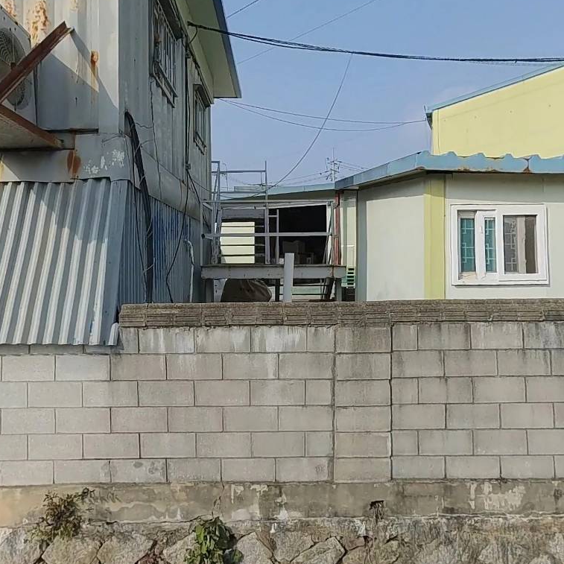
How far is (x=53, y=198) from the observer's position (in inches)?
139

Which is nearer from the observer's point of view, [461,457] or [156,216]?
[461,457]

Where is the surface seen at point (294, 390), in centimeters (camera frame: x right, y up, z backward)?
(7, -62, -313)

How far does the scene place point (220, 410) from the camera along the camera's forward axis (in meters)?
3.11

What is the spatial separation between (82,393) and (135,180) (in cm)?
164

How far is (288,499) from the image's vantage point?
10.4 ft

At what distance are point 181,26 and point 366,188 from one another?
3.13 m

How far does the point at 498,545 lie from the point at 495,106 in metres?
13.7

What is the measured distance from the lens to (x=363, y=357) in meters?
3.14

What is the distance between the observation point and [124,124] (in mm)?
3722

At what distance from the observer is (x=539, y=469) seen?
3229mm

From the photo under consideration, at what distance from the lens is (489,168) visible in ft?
18.4

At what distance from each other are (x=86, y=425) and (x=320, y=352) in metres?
1.42

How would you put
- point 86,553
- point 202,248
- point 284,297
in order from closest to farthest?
point 86,553 < point 284,297 < point 202,248

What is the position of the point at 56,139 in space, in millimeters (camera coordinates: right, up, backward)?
(-1558, 986, -3526)

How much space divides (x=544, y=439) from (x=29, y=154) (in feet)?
12.4

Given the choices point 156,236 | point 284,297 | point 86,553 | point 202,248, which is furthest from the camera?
point 202,248

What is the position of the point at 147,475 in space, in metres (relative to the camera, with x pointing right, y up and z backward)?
(-0.79, -1.12, -3.12)

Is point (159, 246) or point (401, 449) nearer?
point (401, 449)

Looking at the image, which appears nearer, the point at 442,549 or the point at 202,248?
the point at 442,549

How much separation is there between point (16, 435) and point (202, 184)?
5.35 meters

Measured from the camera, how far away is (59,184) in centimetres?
359

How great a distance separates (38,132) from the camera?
3.24 meters
